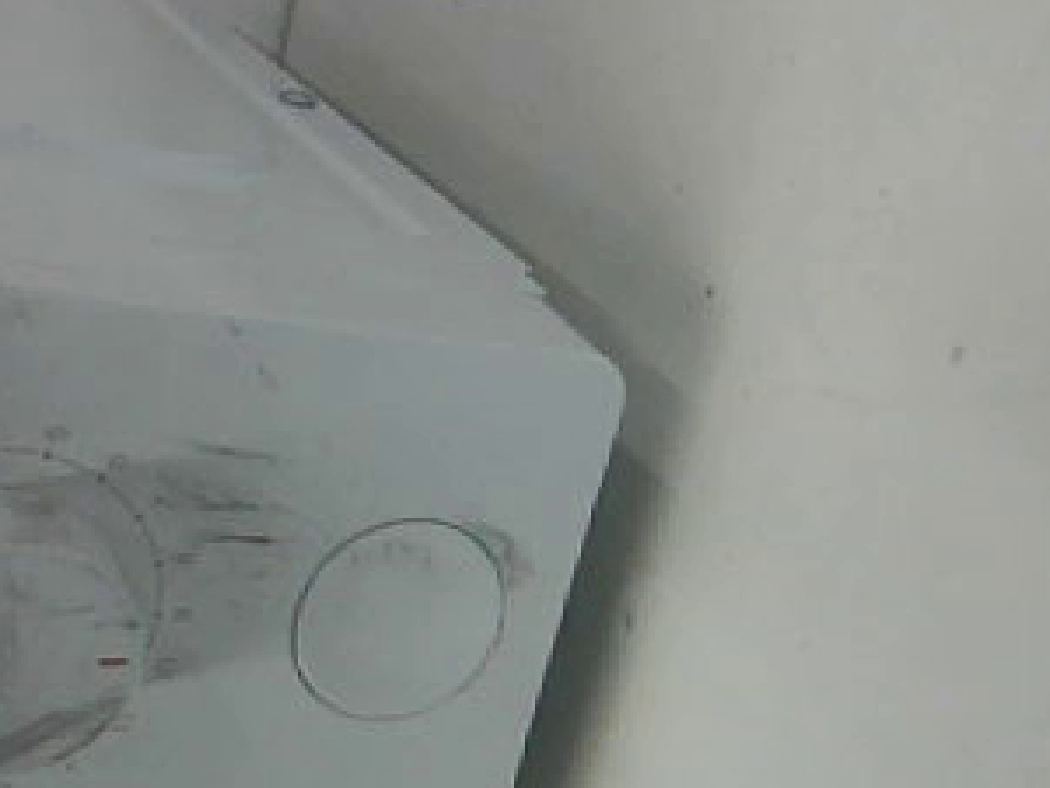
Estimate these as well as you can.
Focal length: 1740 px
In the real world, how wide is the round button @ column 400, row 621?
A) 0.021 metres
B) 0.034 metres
B)
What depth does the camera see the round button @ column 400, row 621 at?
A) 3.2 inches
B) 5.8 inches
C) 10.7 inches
C)
